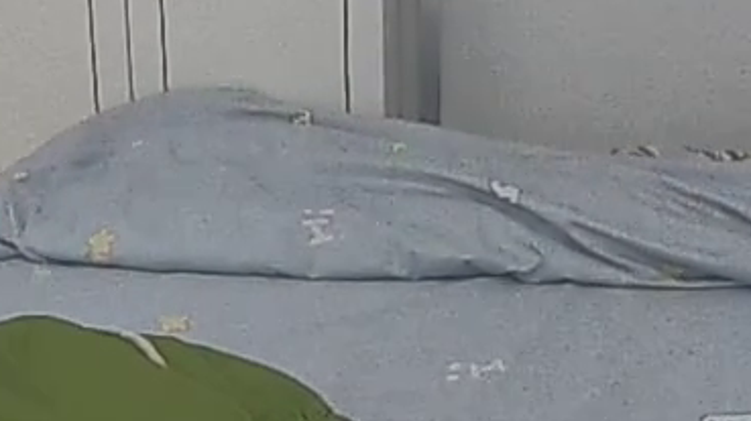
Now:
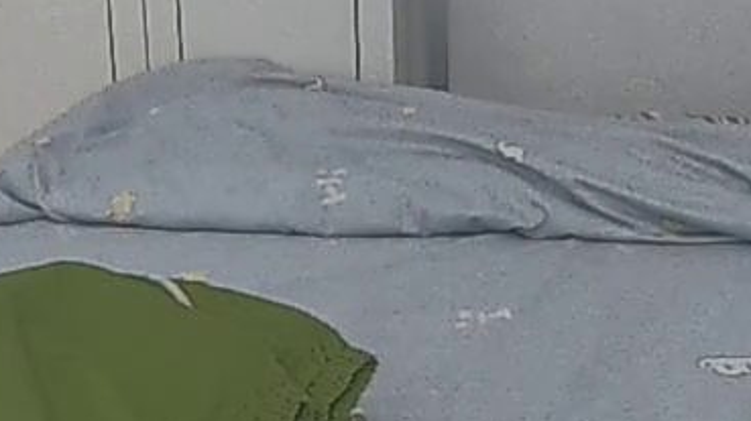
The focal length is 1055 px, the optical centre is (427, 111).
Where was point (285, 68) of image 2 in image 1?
[273, 99]
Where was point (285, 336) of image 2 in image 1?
[264, 401]
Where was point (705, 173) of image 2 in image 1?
[706, 215]
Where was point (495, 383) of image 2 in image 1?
out of view
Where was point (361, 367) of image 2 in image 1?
out of view
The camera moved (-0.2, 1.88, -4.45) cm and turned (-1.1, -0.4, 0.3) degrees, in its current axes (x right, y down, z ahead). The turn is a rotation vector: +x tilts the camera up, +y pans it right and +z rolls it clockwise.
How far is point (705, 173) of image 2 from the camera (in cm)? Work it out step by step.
Same point in image 1: (706, 215)
Lens distortion: small
With the camera's turn undone = (706, 215) rotated by (1.1, 0.4, -0.3) degrees = (714, 193)
Disparity in y = 193 − 173 = 20 px
Pixels from centre = 193 − 111 = 82 px
Depth = (focal length × move down − pixels from centre × move ahead) / disparity = (1055 × 1.88 − 82 × (-4.45)) / 20 = (1983.4 − (-364.9)) / 20 = 2348.3 / 20 = 117.4 cm
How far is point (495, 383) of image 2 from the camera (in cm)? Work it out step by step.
Same point in image 1: out of view, so can't triangulate
Depth ≈ 82.0 cm
